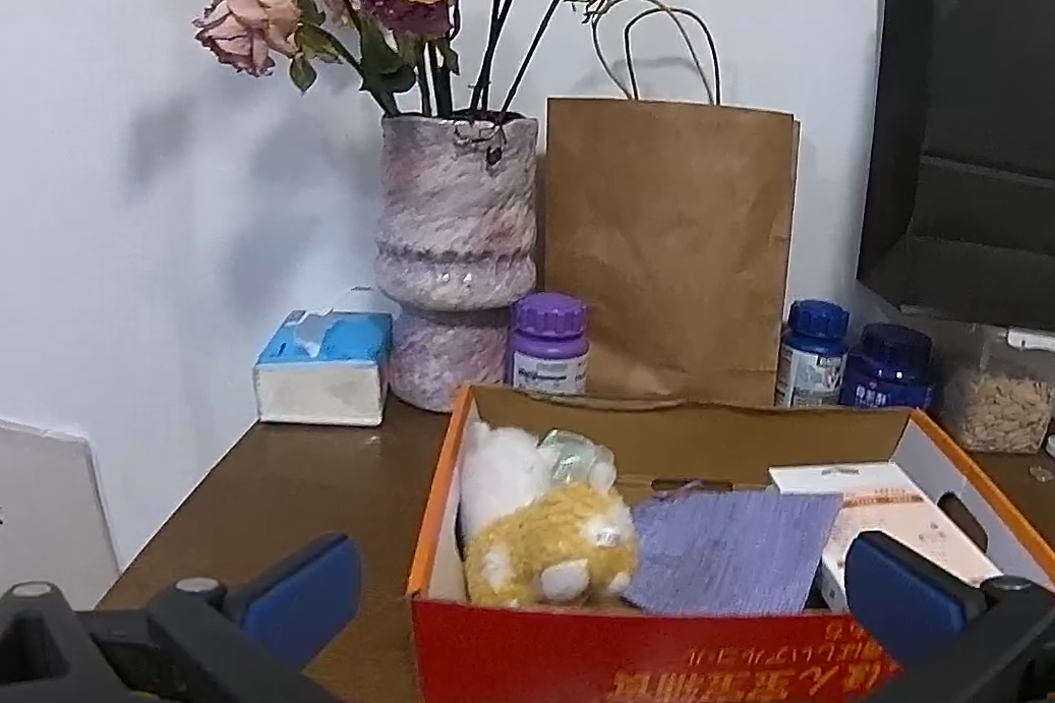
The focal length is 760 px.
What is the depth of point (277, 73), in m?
0.628
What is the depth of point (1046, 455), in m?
0.625
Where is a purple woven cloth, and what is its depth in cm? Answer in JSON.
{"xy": [737, 551], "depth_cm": 39.9}
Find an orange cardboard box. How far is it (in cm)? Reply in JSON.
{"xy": [578, 661], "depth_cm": 30.3}
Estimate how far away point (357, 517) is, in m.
0.459
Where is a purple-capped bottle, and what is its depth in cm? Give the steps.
Pixel: (549, 321)
Opposite edges: (509, 342), (588, 346)
Span in pixels = sqrt((588 - 509)^2 + (346 - 342)^2) = 79 px
Real span ≈ 6.0 cm
Depth = focal length * real span / span in pixels = 760 * 6.0 / 79 = 57.7 cm
